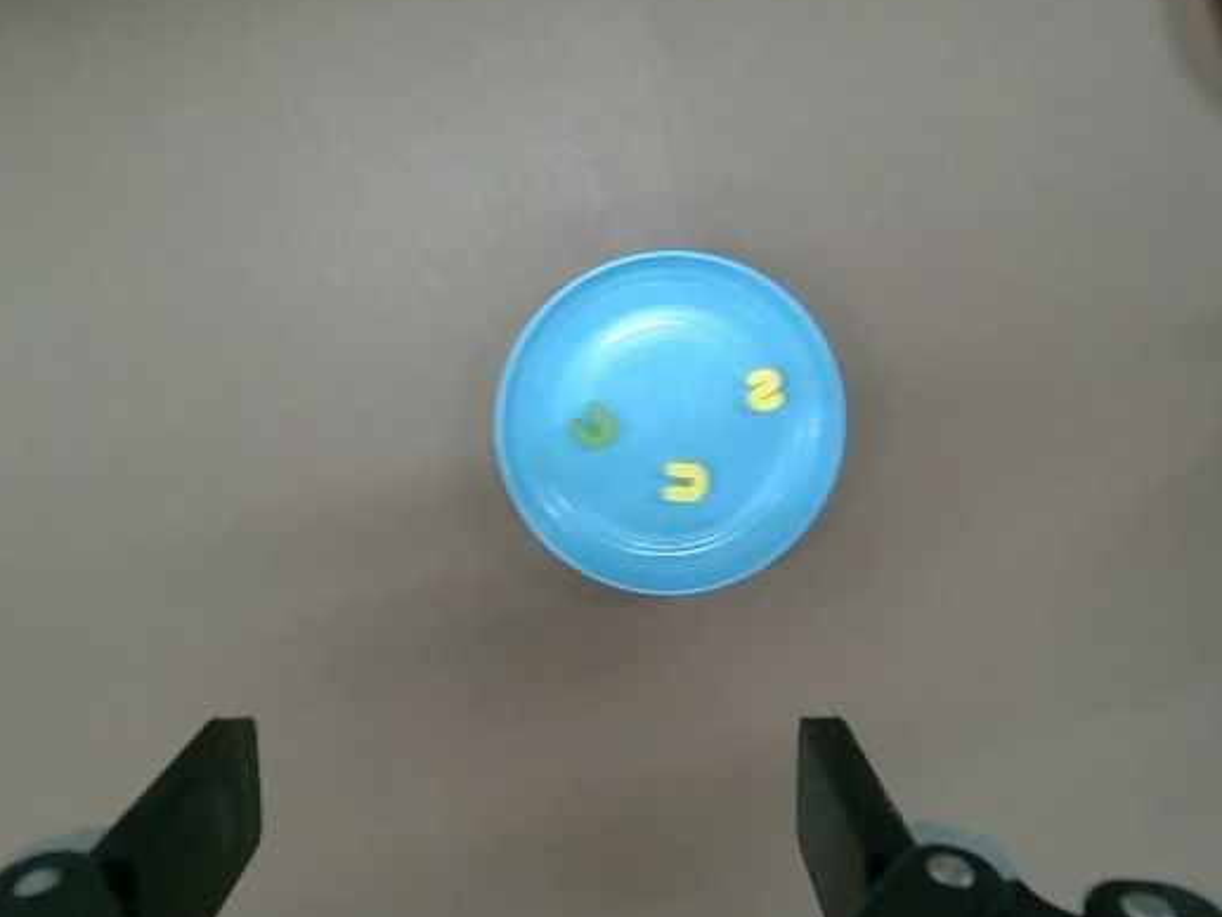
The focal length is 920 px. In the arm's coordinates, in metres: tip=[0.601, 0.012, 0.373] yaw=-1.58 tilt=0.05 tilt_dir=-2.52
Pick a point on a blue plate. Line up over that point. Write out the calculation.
Blue plate: at (667, 428)
Spot straight below the gripper: (552, 416)
Offset right in the picture ≈ 0.067 m
Offset up in the picture ≈ -0.009 m
Picture right, in the arm's axes = (cos(yaw), sin(yaw)) = (cos(-1.58), sin(-1.58)) = (-0.009, -1.000)
Picture up, in the arm's axes = (-sin(yaw), cos(yaw)) = (1.000, -0.009)
Move = offset right * picture right + offset up * picture up = 0.067 * (-0.009, -1.000) + (-0.009) * (1.000, -0.009) = (-0.010, -0.067) m
Target = tip + move = (0.601, 0.012) + (-0.010, -0.067) = (0.591, -0.055) m
Length of the move = sqrt((-0.010)^2 + (-0.067)^2) = 0.068 m
Lined up before the move (within 0.02 m)? 0.068 >= 0.02, so no
